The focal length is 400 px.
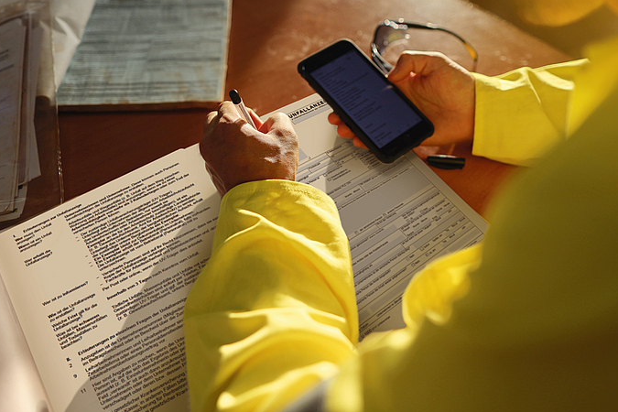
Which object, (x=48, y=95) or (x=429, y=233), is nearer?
(x=429, y=233)

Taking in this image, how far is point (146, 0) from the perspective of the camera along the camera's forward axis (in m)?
0.73

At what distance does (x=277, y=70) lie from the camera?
0.63 m

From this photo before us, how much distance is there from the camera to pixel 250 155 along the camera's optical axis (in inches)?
16.9

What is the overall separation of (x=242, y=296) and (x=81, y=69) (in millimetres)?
508

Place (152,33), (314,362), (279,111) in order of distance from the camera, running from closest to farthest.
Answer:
(314,362) → (279,111) → (152,33)

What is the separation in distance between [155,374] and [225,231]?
14 centimetres

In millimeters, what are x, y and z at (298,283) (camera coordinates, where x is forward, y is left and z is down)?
(331, 9, 64)

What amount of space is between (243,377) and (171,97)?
446 mm

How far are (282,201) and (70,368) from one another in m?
0.24

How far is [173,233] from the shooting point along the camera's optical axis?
0.45 meters

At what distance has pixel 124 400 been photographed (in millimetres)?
352

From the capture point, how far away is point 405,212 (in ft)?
1.52

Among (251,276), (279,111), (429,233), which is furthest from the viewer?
(279,111)

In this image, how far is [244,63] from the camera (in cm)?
64

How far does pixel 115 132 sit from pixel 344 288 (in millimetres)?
413

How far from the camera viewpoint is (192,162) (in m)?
0.52

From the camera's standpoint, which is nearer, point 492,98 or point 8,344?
point 8,344

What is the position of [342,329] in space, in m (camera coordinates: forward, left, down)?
(0.33, -0.03, 0.10)

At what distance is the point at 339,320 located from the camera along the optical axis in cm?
32

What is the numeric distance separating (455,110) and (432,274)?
0.33m

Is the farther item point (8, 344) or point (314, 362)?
point (8, 344)

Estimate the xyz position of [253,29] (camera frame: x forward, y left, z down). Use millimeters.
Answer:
(690, 96, -303)
